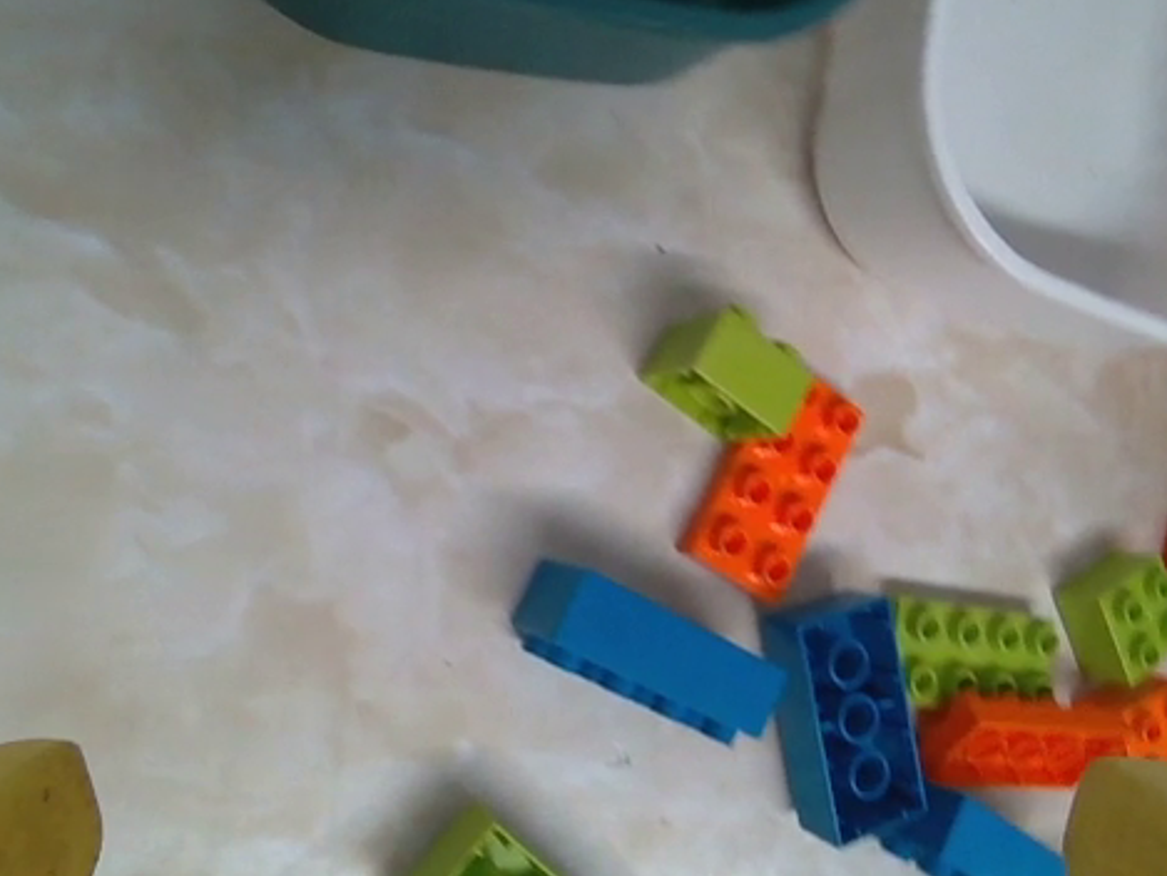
The real-world width of the blue brick at (588, 625) is close to 22 millimeters.
Physically, the blue brick at (588, 625) is about 69 millimeters in length.
Of the lime green brick at (1125, 620) and the blue brick at (588, 625), the one farther from the camera is the lime green brick.
The estimated distance from the blue brick at (588, 625) to the lime green brick at (1125, 620) is 189 millimeters.
